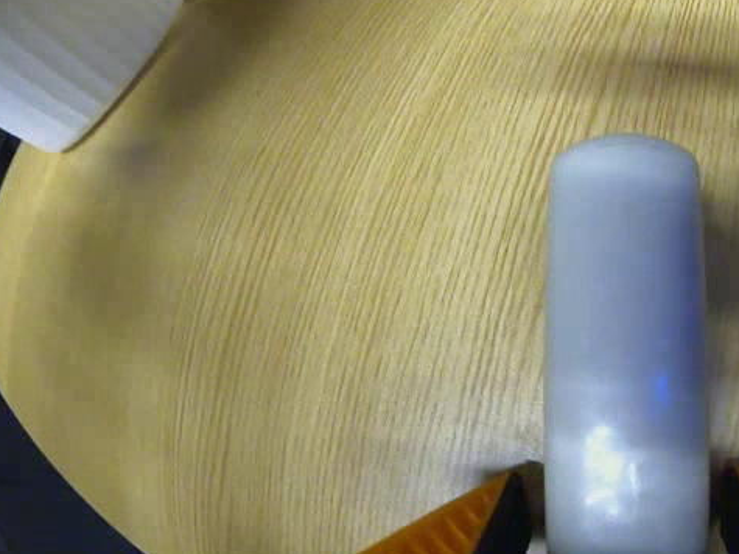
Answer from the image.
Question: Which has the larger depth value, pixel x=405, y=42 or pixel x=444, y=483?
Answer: pixel x=405, y=42

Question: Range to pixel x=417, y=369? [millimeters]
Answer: 153

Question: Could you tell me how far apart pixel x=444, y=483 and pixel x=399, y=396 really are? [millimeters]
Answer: 34

